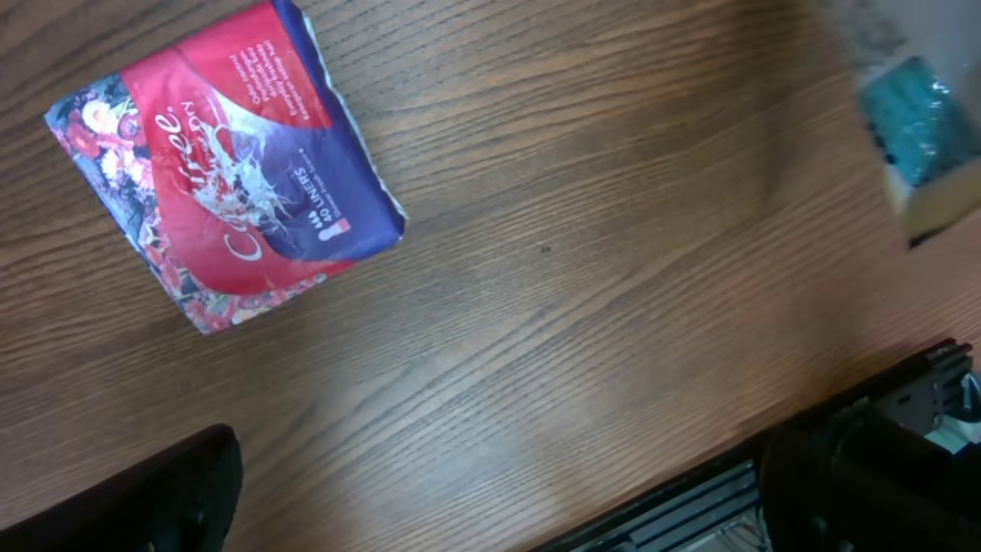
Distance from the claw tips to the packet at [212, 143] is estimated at two hundred ten millimetres.
